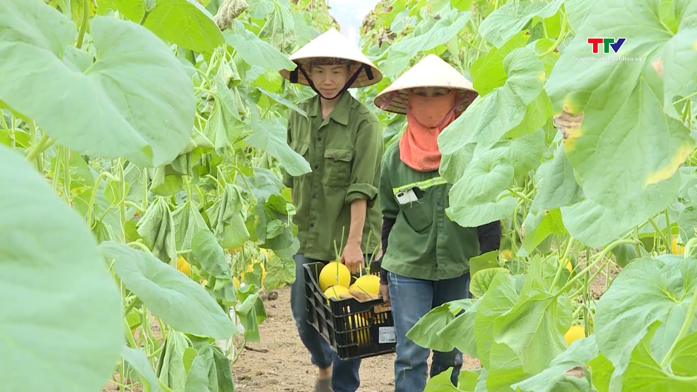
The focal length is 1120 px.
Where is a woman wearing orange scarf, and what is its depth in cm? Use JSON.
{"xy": [422, 216], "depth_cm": 474.1}
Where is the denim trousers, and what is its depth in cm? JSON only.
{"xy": [408, 315], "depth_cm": 468.1}
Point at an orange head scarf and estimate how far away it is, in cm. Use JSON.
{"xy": [427, 129], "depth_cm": 472.1}
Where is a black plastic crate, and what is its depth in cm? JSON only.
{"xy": [339, 318], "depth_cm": 482.4}
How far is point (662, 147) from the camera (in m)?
2.395
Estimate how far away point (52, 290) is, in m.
2.060
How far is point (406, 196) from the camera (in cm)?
474.6
